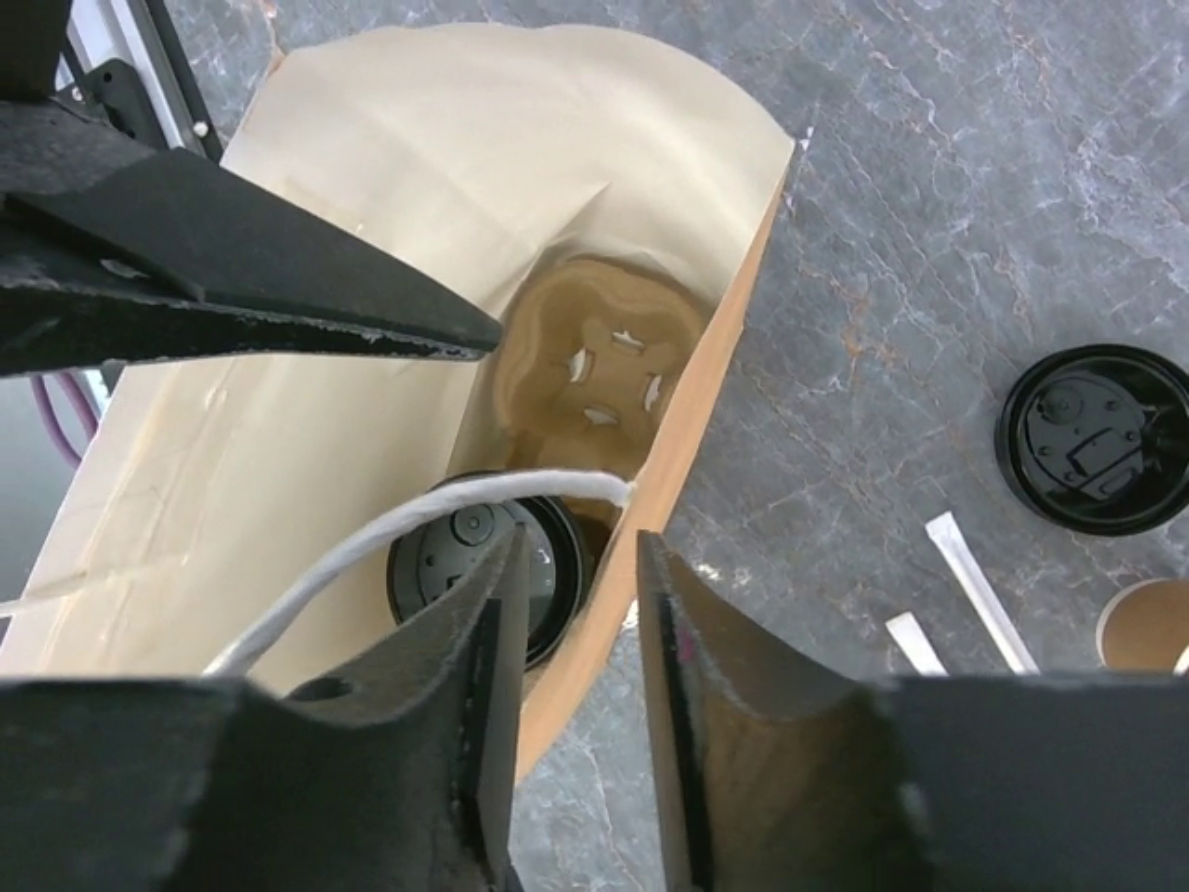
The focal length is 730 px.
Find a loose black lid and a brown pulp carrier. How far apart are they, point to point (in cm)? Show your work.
Loose black lid: pixel (1097, 437), depth ~ 35.2 cm
Brown pulp carrier: pixel (604, 363), depth ~ 38.1 cm
Offset in the image plane ~ 24.4 cm
Depth offset = 38.1 - 35.2 = 2.9 cm
Distance = sqrt(offset in the image plane**2 + depth offset**2) = sqrt(24.4**2 + 2.9**2) = 24.6 cm
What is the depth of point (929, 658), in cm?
38.5
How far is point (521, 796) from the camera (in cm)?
43.9
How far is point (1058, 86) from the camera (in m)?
0.360
